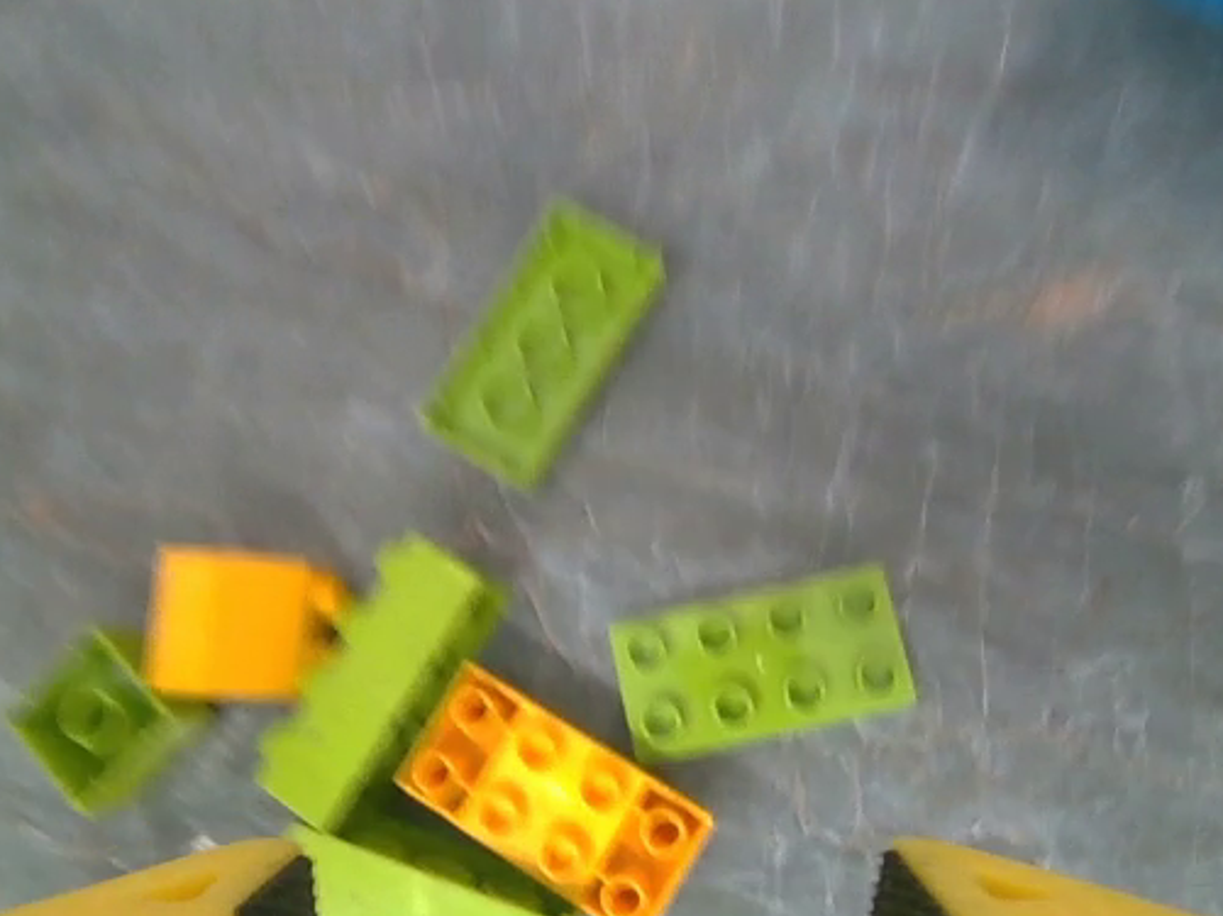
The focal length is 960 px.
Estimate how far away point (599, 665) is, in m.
0.229
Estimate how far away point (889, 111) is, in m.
0.238
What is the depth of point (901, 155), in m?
0.236
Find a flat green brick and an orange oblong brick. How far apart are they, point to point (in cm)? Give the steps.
Flat green brick: at (762, 660), depth ~ 21.4 cm
Orange oblong brick: at (552, 802), depth ~ 20.7 cm
Gap across the image ~ 5.5 cm
Depth gap = 21.4 - 20.7 = 0.7 cm
Straight-line distance = sqrt(gap across the image**2 + depth gap**2) = sqrt(5.5**2 + 0.7**2) = 5.5 cm
